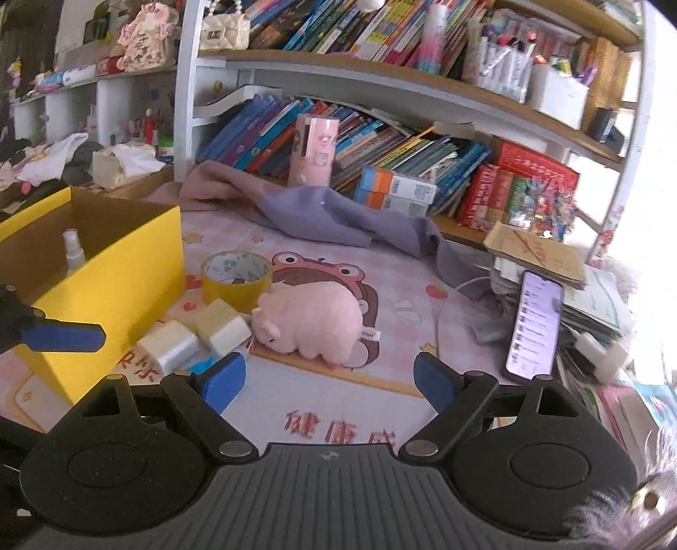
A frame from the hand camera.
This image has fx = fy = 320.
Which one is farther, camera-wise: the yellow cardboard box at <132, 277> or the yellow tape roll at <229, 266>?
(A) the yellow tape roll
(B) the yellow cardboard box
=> (A)
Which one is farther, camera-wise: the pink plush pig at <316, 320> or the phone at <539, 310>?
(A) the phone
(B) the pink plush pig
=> (A)
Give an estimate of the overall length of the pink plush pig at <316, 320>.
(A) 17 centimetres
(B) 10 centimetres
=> (B)
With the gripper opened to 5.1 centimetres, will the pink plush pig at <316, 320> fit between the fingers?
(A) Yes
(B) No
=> (B)
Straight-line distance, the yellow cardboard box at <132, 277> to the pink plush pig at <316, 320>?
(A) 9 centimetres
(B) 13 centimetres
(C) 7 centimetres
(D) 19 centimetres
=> (D)
